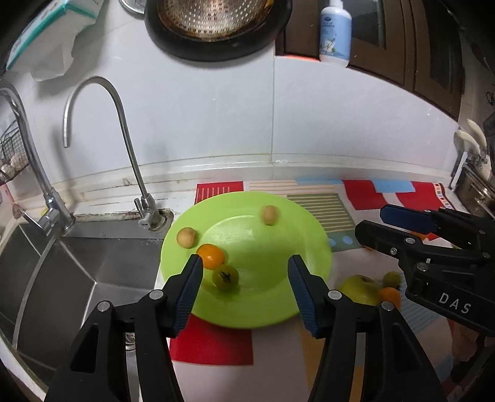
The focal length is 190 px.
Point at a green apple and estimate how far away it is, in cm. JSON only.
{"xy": [361, 289], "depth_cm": 15.3}
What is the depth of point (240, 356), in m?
0.147
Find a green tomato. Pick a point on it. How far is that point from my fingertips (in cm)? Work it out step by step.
Where the fingertips would meet: pixel (244, 259), depth ≈ 13.1 cm
Green tomato: pixel (225, 275), depth ≈ 19.4 cm
Forward = object depth - fingertip depth = 19.4 - 13.1 = 6.3 cm
Right of the fingertips ≈ -2.0 cm
Down from the fingertips ≈ 3.5 cm
Distance = √(forward² + right² + down²) = √(6.3² + (-2.0)² + 3.5²) = 7.5 cm
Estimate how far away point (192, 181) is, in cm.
36.0
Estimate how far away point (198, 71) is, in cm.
24.2
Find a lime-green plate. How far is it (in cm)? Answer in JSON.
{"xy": [227, 221], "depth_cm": 29.1}
